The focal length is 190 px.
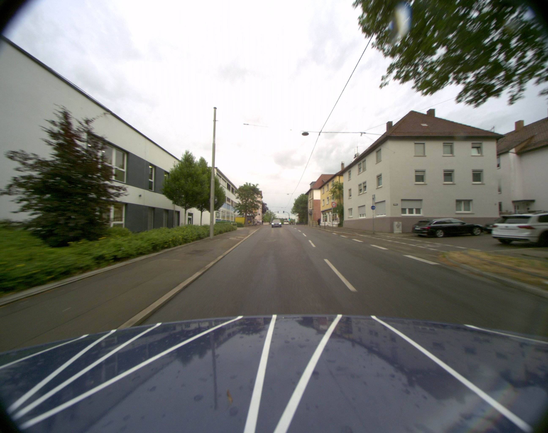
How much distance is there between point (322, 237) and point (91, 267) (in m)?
13.5

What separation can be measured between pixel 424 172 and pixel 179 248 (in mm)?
22611

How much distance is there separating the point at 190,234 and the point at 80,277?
655cm

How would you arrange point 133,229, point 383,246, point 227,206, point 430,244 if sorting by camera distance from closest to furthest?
1. point 383,246
2. point 430,244
3. point 133,229
4. point 227,206

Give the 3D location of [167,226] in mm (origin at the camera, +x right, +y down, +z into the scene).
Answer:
(-11951, 838, 21394)

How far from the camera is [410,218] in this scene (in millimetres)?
18654

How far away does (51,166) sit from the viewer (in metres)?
7.34

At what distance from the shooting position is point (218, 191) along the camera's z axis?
21031 millimetres

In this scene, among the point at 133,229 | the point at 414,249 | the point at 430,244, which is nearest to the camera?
the point at 414,249

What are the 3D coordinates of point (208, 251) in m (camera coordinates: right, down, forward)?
(-3.20, 1.57, 9.22)

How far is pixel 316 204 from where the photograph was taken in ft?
187

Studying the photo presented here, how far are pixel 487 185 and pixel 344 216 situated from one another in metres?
15.8

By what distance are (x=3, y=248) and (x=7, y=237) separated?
140 centimetres

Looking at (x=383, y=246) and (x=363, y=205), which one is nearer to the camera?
(x=383, y=246)

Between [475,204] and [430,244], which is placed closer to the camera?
[430,244]

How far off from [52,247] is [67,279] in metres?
3.67

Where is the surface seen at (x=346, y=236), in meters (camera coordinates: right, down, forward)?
(6.30, 1.55, 16.92)

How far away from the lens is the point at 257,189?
138 ft

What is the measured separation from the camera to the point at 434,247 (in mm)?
10831

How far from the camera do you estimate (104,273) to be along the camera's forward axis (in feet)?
18.0

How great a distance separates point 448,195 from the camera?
1888 cm

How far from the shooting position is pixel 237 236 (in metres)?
16.6

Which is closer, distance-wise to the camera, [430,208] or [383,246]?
[383,246]
